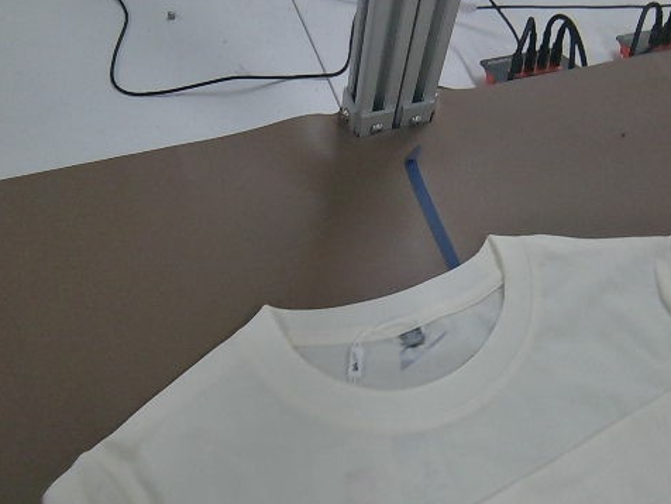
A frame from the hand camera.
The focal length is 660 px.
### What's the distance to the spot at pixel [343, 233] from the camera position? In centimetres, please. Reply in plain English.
45.9 cm from the camera.

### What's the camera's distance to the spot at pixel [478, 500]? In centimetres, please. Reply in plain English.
Depth: 36.5 cm.

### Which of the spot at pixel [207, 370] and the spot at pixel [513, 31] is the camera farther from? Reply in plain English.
The spot at pixel [513, 31] is the farther one.

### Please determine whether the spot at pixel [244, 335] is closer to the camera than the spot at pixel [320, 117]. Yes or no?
yes

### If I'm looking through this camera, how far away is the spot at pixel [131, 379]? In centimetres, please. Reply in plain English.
Maybe 39.3 cm.

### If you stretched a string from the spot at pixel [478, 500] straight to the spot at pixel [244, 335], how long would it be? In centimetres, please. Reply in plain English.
About 17.1 cm, straight-line.

